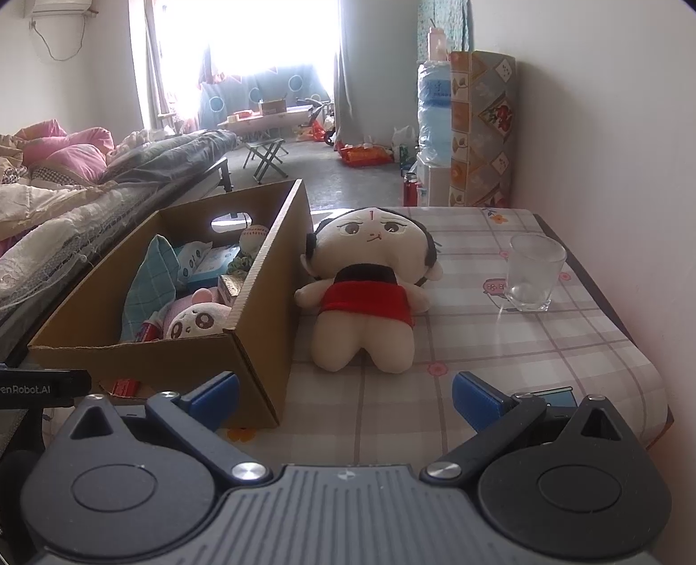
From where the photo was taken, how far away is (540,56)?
0.640m

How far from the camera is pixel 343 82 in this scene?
2.374 metres

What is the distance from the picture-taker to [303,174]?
2.389 m

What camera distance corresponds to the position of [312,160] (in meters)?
2.709

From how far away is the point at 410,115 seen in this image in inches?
95.36

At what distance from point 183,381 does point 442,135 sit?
1.152 metres

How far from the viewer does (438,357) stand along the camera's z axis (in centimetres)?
33.1

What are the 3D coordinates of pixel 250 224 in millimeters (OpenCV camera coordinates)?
(-168, -101, 560)

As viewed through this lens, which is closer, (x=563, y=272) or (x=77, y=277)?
(x=563, y=272)

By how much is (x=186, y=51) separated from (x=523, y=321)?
421.9 centimetres

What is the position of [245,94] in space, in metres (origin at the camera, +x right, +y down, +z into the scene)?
(-1.231, -2.285, 3.461)

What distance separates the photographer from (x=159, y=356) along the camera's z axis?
0.221 meters

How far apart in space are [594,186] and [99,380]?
2.856 ft

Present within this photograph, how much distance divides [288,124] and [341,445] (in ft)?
8.915

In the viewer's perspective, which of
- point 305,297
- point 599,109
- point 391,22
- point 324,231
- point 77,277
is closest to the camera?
point 305,297

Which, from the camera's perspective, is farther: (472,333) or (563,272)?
(563,272)

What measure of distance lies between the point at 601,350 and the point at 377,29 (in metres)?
2.725

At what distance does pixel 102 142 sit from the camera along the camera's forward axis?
1.010 m

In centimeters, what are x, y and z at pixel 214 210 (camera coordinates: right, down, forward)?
(-23.4, -12.7, 54.7)

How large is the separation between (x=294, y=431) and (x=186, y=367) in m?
0.112

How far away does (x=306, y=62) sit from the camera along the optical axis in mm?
3286

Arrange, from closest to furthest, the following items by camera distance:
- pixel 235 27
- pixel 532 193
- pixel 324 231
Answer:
pixel 324 231
pixel 532 193
pixel 235 27

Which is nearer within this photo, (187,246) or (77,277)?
(187,246)
